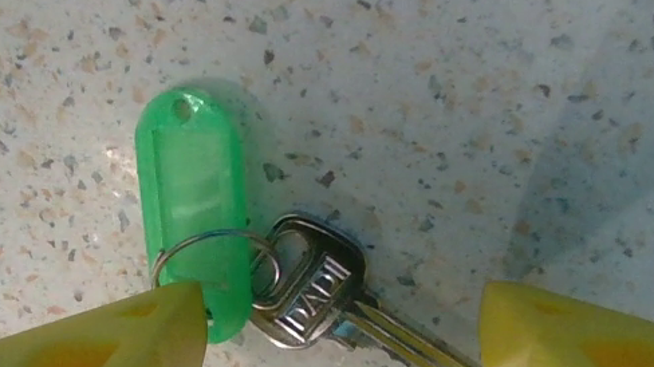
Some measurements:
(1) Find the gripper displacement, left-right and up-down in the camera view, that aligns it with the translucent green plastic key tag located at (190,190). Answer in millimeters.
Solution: left 27 / up 17
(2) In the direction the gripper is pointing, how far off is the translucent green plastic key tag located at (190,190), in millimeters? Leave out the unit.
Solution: 11
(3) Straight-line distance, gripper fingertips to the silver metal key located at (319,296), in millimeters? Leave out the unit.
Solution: 6
